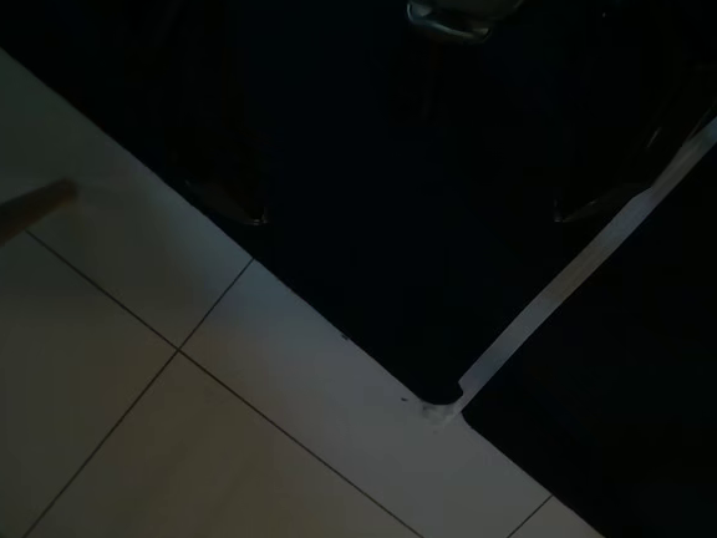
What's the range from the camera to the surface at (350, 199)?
26.4 inches from the camera.
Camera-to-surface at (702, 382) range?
It's roughly 27.9 inches from the lens.
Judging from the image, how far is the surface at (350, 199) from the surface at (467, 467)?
About 17.3 inches, straight-line.
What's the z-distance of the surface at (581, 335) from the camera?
About 27.5 inches.
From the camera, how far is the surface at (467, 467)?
It's roughly 29.3 inches from the lens.
